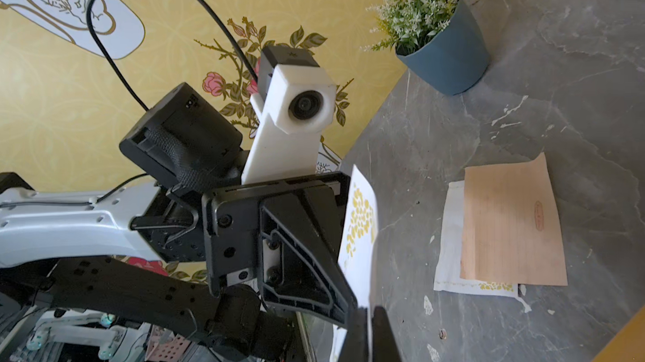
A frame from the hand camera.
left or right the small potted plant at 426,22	right
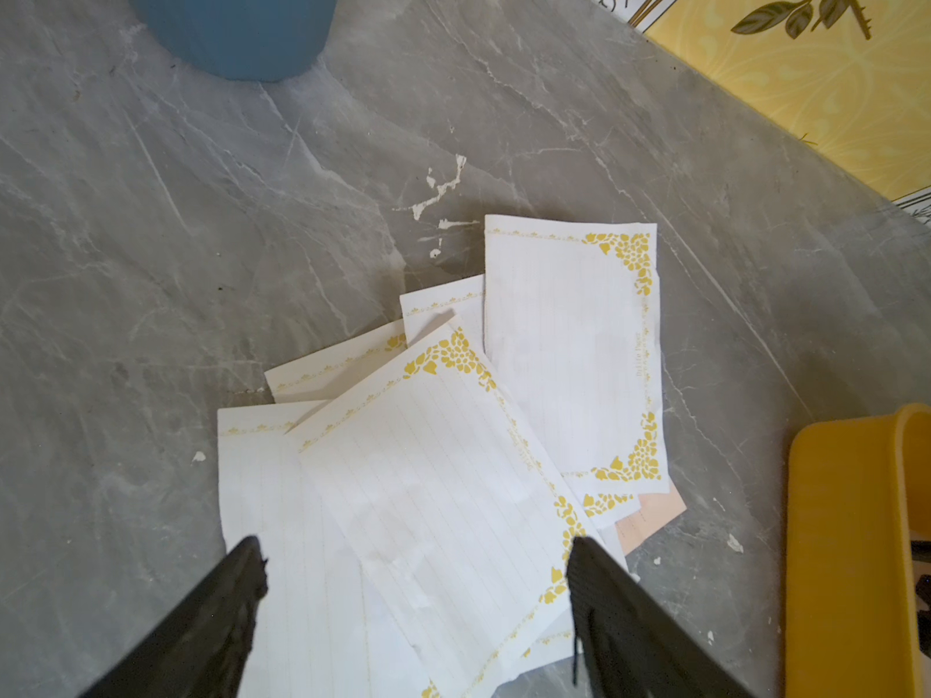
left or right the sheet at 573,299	right
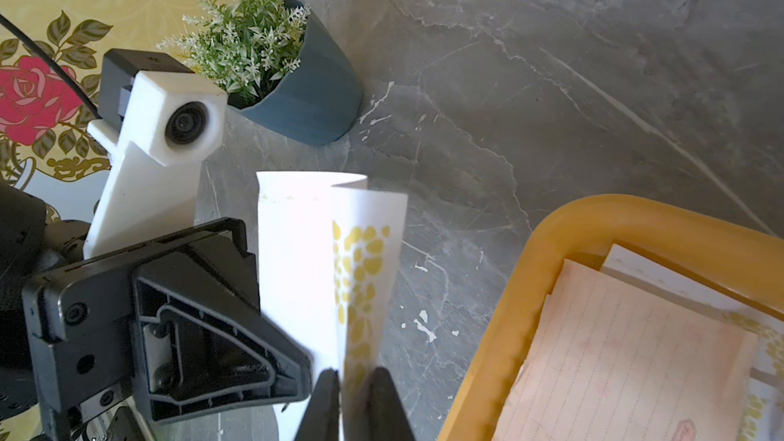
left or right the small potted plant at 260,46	left
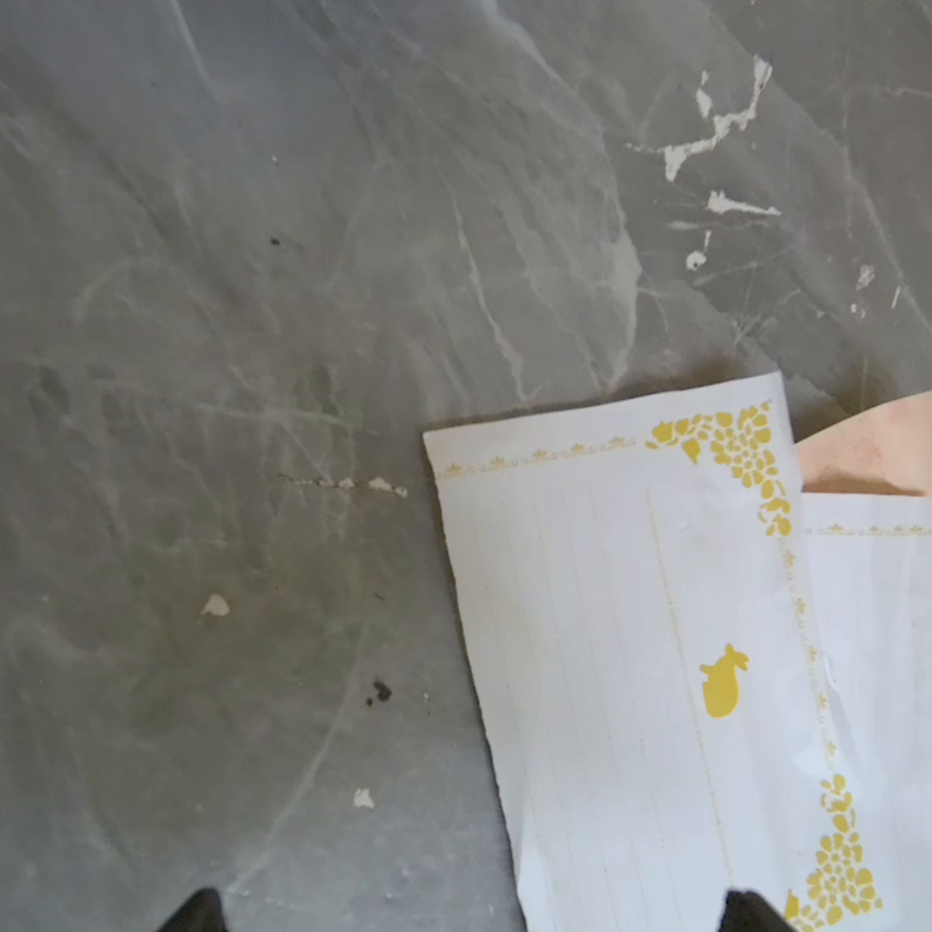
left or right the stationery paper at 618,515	right
